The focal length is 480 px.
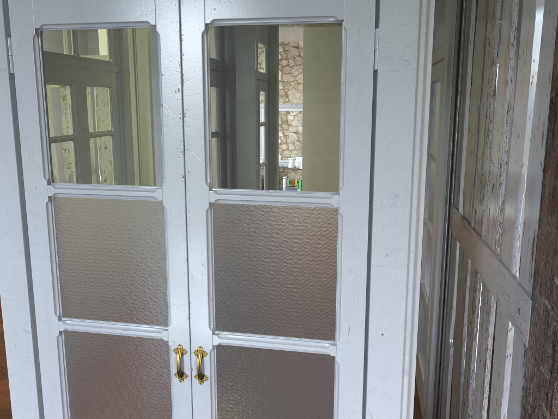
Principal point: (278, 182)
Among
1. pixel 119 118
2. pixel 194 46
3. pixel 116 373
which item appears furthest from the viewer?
pixel 116 373

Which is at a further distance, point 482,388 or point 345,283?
point 482,388

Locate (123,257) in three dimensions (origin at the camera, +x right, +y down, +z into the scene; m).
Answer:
(-0.47, 0.22, 1.45)

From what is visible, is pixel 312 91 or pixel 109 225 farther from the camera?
pixel 109 225

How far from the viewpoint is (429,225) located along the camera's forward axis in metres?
2.91

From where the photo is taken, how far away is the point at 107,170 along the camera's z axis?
141 cm

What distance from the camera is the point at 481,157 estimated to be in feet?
5.61

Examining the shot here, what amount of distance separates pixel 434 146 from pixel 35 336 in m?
2.24

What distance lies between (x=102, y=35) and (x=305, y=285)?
90 cm

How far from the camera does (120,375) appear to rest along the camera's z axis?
59.8 inches

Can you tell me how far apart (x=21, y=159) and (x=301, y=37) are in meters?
0.91

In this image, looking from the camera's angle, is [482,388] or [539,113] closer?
[539,113]

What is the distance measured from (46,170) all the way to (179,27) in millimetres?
591

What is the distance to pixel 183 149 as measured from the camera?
4.41 ft

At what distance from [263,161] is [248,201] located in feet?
0.39

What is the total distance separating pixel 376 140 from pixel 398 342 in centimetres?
55

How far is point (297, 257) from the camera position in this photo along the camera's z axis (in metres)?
1.35

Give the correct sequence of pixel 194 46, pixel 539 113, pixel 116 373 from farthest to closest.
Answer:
pixel 116 373, pixel 194 46, pixel 539 113

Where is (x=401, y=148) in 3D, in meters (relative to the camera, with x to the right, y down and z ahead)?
(0.31, -0.09, 1.23)

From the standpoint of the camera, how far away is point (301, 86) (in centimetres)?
127

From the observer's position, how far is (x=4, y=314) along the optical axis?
5.01 feet

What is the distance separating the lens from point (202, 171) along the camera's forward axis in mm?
1344

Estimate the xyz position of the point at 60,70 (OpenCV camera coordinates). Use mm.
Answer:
(-627, -323, 1387)
